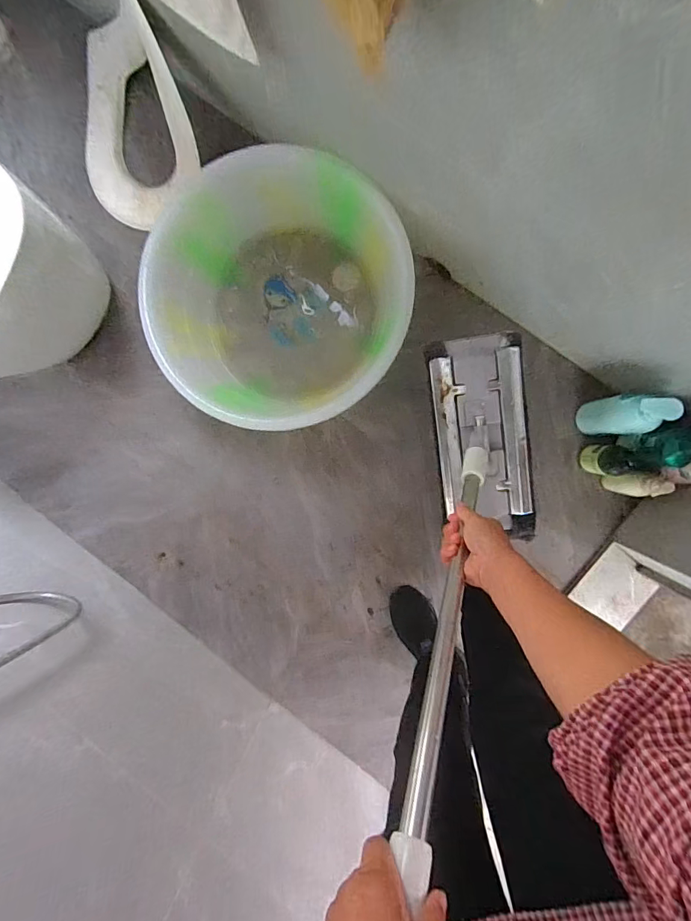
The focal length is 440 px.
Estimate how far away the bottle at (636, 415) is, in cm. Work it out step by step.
Edges: (575, 415), (683, 414)
Real size ≈ 21.0 cm
Size in the image = √((683 - 575)² + (415 - 414)²) = 108 px
Depth = focal length × real size / size in the image = 440 × 21.0 / 108 = 85.6 cm
